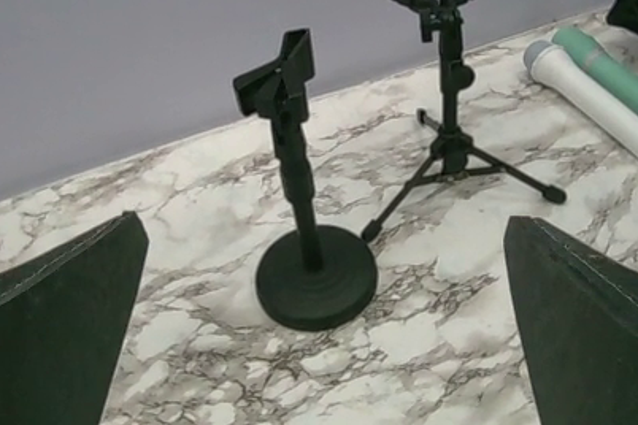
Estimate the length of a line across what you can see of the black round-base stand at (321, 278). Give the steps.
True size: about 10.7 cm
Edge pixels: (256, 278), (376, 278)
Size in the image = 376 - 256 = 120 px
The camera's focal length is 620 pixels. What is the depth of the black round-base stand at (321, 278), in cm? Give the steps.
Distance = focal length * true size / size in the image = 620 * 10.7 / 120 = 55.3 cm
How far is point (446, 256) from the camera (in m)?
0.57
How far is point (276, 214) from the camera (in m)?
0.63
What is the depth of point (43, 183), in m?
0.70
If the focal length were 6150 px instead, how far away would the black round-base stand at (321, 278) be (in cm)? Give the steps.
Distance = focal length * true size / size in the image = 6150 * 10.7 / 120 = 548.4 cm
